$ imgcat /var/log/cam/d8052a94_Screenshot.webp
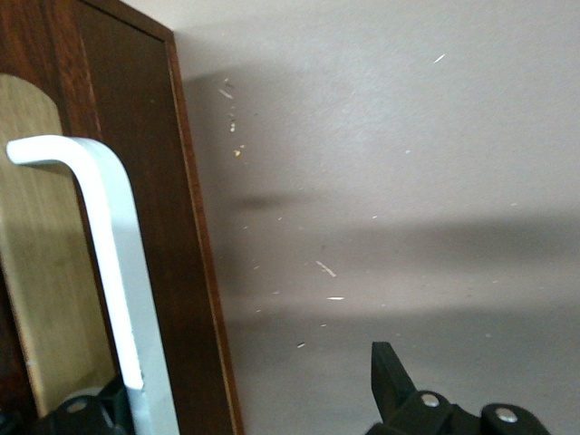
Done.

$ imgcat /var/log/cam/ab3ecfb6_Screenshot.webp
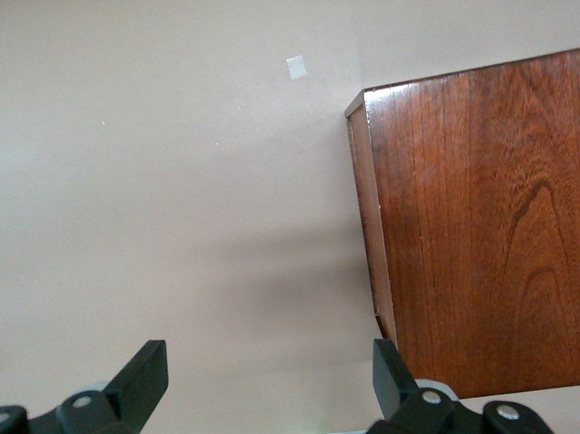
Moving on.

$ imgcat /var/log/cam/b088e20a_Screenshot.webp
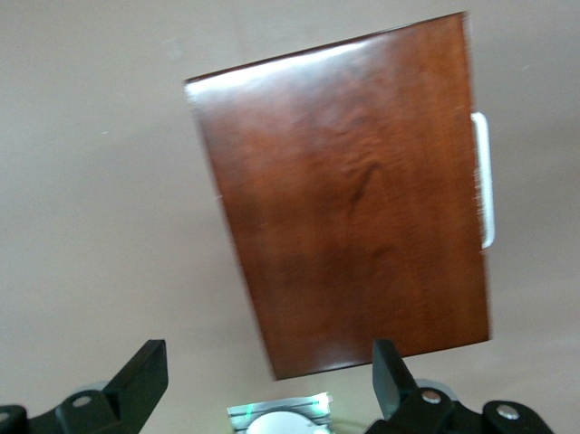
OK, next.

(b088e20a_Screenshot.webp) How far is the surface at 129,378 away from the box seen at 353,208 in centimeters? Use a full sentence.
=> In the real scene, the surface at 129,378 and the box seen at 353,208 are separated by 26.8 cm, point to point.
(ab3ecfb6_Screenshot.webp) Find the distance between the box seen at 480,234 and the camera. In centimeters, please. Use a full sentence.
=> In camera coordinates, the box seen at 480,234 has a depth of 34.6 cm.
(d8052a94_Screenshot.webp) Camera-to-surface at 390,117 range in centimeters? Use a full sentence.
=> Measured from the camera, the surface at 390,117 is 21.7 cm away.
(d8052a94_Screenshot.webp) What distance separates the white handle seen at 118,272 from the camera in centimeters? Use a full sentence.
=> The depth at the white handle seen at 118,272 is 11.2 cm.
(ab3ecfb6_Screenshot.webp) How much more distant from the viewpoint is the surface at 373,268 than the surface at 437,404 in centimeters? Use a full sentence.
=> The depth of the surface at 373,268 exceeds that of the surface at 437,404 by 39.8 cm.
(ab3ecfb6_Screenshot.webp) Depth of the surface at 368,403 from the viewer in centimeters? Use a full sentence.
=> The surface at 368,403 lies at roughly 62.4 cm from the camera.
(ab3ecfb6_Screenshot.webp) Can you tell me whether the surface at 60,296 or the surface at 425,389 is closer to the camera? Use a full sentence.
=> Of the surface at 60,296 and the surface at 425,389, the camera is closer to the surface at 425,389.
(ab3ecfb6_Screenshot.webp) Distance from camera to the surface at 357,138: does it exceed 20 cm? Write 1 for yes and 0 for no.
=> 1
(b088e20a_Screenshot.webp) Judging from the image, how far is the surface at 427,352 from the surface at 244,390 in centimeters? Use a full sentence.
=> The straight-line distance between the surface at 427,352 and the surface at 244,390 is 40.5 cm.
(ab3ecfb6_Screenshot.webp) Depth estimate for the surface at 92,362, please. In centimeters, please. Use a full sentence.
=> Looking through the camera, the surface at 92,362 is about 63.7 cm away.
